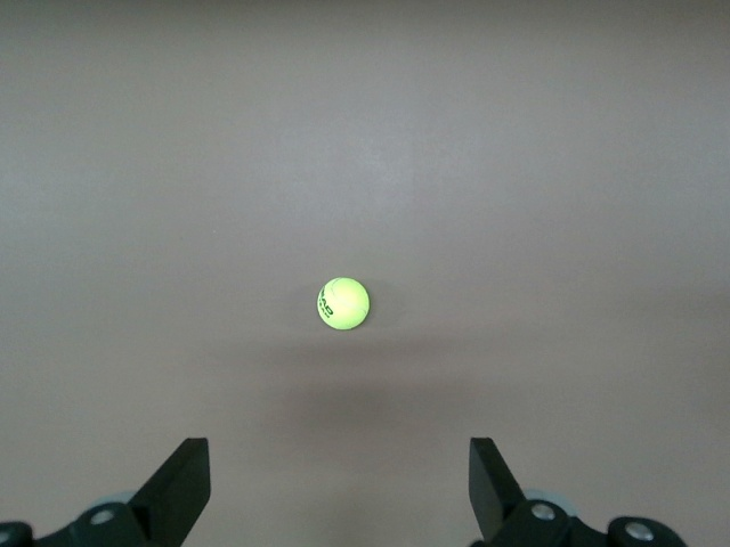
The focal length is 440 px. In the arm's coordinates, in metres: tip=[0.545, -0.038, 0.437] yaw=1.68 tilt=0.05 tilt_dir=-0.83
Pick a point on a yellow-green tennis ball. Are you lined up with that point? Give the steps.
Yellow-green tennis ball: at (343, 302)
Going straight down, the gripper lands at: (374, 285)
Error right in the picture: about -0.037 m
Error up in the picture: about -0.012 m
Picture right, in the arm's axes = (cos(yaw), sin(yaw)) = (cos(1.68), sin(1.68)) = (-0.109, 0.994)
Picture up, in the arm's axes = (-sin(yaw), cos(yaw)) = (-0.994, -0.109)
Move = error right * picture right + error up * picture up = -0.037 * (-0.109, 0.994) + (-0.012) * (-0.994, -0.109) = (0.016, -0.035) m
Goal = tip + move = (0.545, -0.038) + (0.016, -0.035) = (0.561, -0.073) m
Distance to move = sqrt(0.016^2 + (-0.035)^2) = 0.038 m
Lined up (within 0.02 m)? 0.038 >= 0.02, so no
